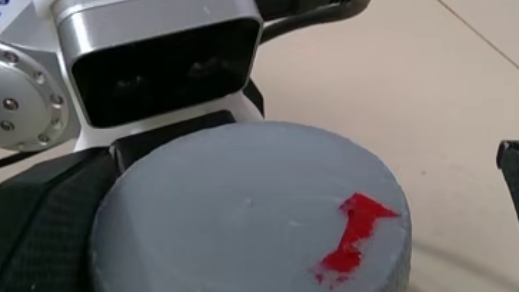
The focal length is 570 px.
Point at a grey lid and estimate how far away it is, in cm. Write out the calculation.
Pixel: (213, 234)
Edges: (92, 254), (409, 254)
Apparent size = 409 - 92 = 317 px
True size ≈ 4.4 cm
Depth = focal length × true size / apparent size = 570 × 4.4 / 317 = 7.9 cm
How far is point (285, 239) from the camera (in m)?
0.075
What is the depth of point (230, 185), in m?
0.086
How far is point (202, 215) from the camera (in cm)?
8.1
